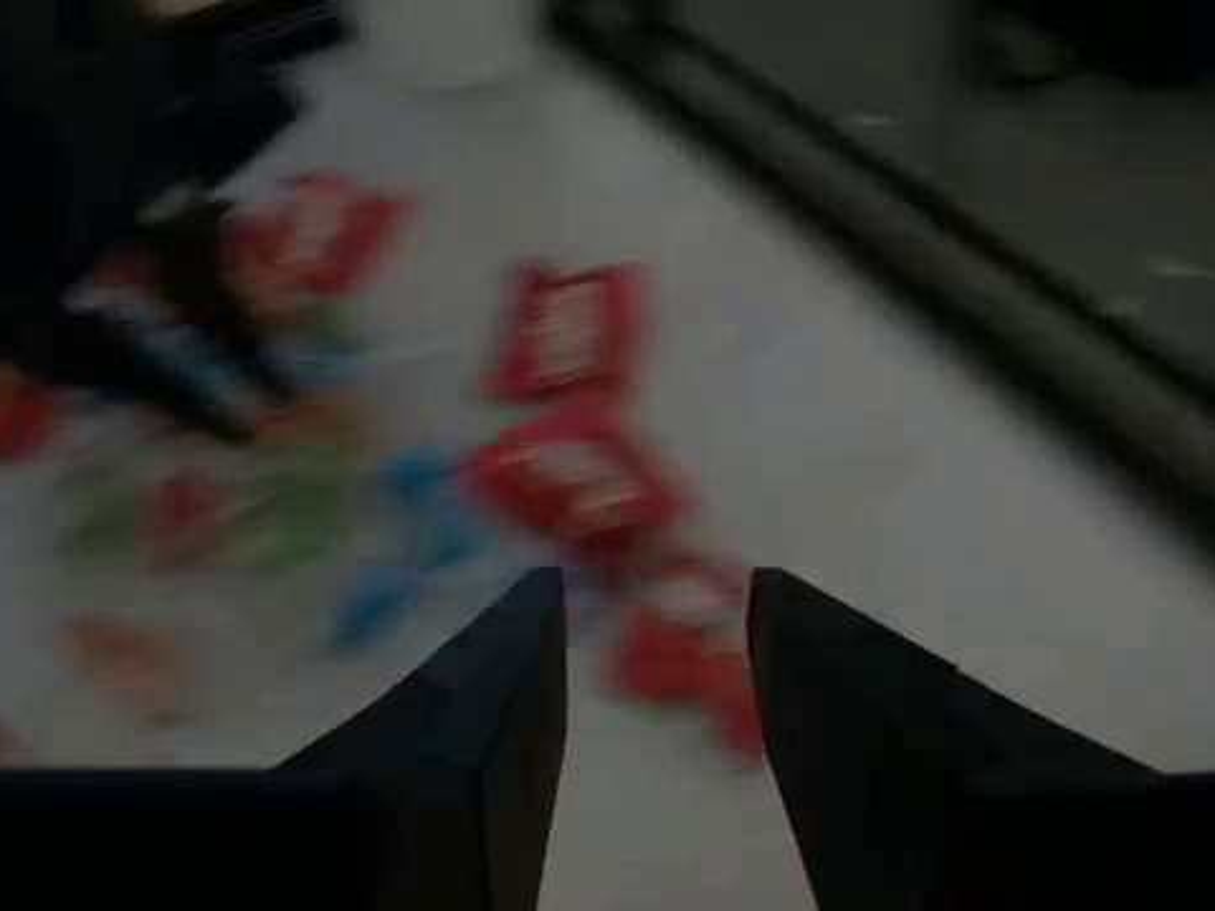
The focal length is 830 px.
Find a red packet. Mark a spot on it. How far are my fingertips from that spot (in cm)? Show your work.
Where the fingertips would meet: at (666, 599), depth ~ 10.9 cm
Red packet: at (570, 337), depth ~ 38.3 cm
Forward = object depth - fingertip depth = 38.3 - 10.9 = 27.4 cm
Right of the fingertips ~ -1.8 cm
Down from the fingertips ~ -7.5 cm
Distance = sqrt(forward**2 + right**2 + down**2) = sqrt(27.4**2 + (-1.8)**2 + (-7.5)**2) = 28.5 cm
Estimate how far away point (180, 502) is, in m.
0.355
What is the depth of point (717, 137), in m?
0.472
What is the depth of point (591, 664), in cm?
30.5
